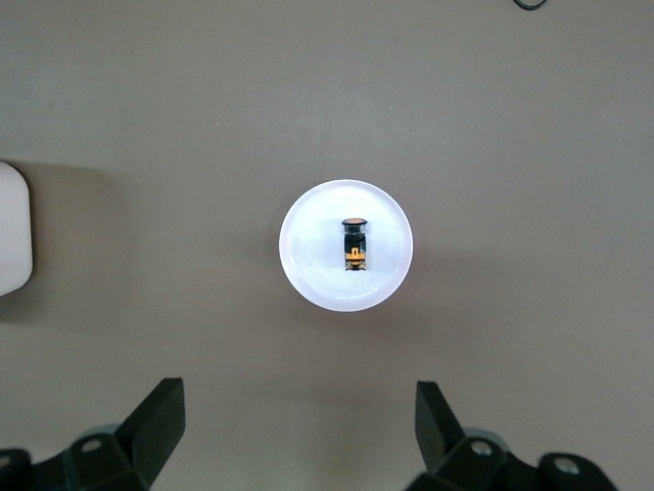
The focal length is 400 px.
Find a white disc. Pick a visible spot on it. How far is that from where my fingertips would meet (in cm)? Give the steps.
Where the fingertips would meet: pixel (303, 391), depth ≈ 16.4 cm
White disc: pixel (312, 237), depth ≈ 56.4 cm
Forward = object depth − fingertip depth = 56.4 − 16.4 = 40.0 cm
Right of the fingertips ≈ -1.4 cm
Down from the fingertips ≈ -7.3 cm
Straight-line distance = √(forward² + right² + down²) = √(40.0² + (-1.4)² + (-7.3)²) = 40.7 cm
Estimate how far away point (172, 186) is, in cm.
57.4
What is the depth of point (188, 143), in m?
0.562
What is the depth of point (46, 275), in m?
0.612
